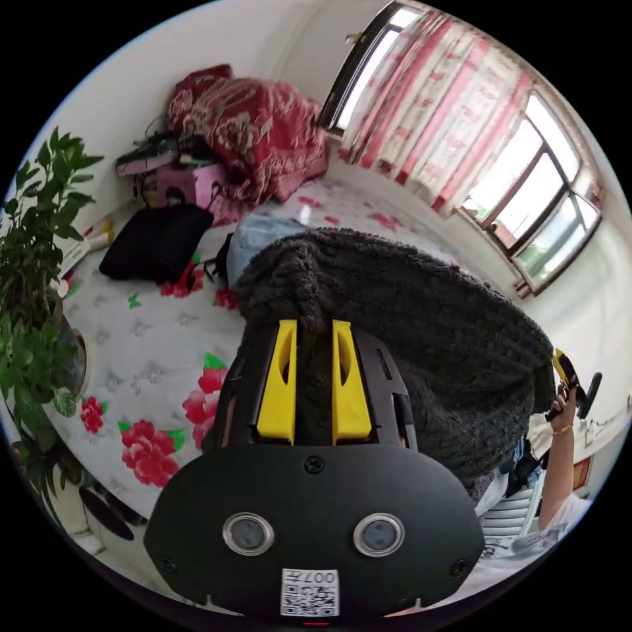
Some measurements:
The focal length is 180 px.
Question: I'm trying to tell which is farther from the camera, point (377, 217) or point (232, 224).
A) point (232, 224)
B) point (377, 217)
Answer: B

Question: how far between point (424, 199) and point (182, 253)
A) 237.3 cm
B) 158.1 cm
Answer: B

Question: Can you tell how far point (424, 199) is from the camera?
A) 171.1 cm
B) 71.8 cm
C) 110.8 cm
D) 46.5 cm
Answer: C

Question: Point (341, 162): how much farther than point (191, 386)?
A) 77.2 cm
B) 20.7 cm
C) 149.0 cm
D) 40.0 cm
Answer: A

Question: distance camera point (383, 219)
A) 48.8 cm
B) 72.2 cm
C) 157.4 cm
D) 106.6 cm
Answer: D

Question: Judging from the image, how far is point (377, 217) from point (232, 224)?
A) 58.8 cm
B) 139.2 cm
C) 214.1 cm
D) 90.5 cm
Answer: D

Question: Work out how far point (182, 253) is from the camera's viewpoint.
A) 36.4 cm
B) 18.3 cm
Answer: A

